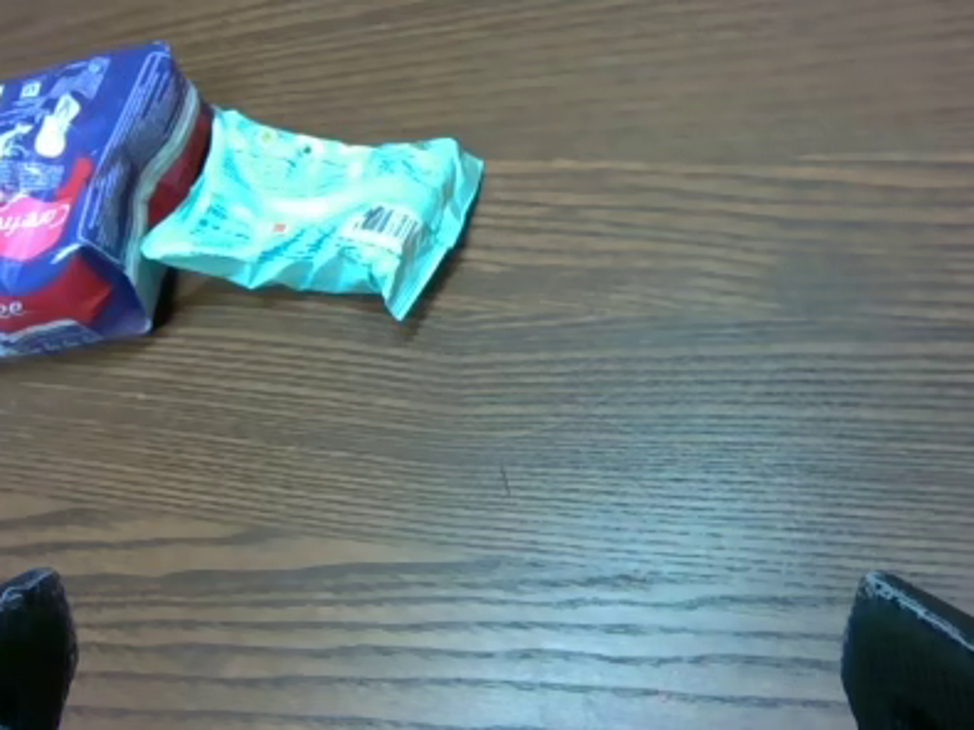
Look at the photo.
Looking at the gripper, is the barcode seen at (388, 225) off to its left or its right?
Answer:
Relative to my fingers, the barcode seen at (388, 225) is on my left.
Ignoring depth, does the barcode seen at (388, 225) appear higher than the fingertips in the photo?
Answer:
Yes.
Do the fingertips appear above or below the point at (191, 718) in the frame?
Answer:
The fingertips appear above the point at (191, 718) in the frame.
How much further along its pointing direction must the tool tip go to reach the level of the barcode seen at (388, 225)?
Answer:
Projected onto the approach axis, the distance from the fingertips to the barcode seen at (388, 225) comes to 214 millimetres.
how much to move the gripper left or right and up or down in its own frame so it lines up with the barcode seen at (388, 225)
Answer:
The sideways and vertical offset from the gripper's axis to the barcode seen at (388, 225) is 26 millimetres left and 20 millimetres down.
